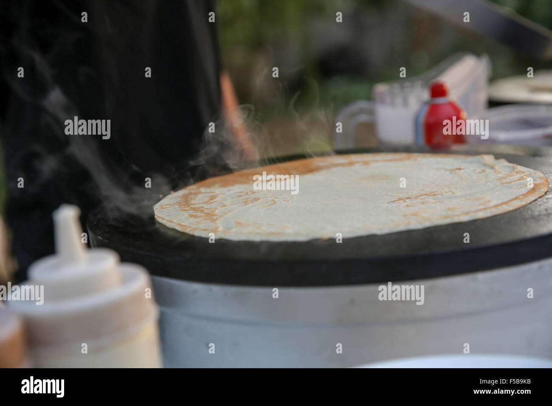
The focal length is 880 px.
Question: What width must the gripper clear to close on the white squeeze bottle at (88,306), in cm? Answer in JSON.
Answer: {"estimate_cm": 7.3}

